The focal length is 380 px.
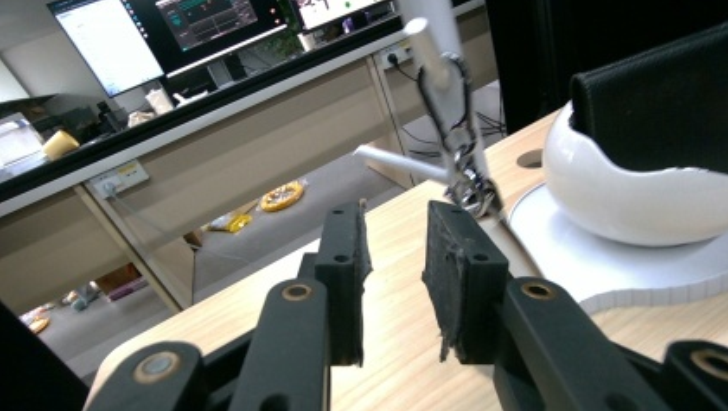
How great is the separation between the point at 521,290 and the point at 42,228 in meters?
1.785

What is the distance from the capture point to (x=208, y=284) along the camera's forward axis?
1767 mm

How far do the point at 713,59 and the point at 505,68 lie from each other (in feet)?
4.016

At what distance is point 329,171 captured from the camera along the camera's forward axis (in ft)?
8.083

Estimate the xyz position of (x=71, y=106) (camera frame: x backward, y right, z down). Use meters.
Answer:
(-3.847, -3.019, -1.028)

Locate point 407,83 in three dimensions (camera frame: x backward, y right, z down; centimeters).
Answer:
(-162.8, 18.8, -52.9)

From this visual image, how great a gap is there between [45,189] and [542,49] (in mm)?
1799

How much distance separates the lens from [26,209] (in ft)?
4.384

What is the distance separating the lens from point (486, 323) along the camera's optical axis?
77mm

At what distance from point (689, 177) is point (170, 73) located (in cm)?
193.3

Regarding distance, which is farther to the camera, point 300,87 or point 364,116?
point 364,116

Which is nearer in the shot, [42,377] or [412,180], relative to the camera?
[42,377]

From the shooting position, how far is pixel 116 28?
3596 mm

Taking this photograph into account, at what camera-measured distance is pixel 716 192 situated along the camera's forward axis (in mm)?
207

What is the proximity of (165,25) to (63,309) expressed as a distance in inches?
69.15

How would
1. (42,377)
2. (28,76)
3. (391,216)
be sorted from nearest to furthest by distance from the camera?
(391,216)
(42,377)
(28,76)

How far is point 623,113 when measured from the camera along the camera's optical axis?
0.241 metres

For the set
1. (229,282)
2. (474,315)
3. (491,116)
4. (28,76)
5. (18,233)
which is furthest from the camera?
(28,76)

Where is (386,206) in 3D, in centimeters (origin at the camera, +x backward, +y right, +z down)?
(-47.7, 2.9, 0.1)

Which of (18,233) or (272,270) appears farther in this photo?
(18,233)

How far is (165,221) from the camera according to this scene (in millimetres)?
1519

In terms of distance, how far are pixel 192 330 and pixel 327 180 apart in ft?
6.521

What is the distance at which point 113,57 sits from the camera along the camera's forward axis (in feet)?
12.074
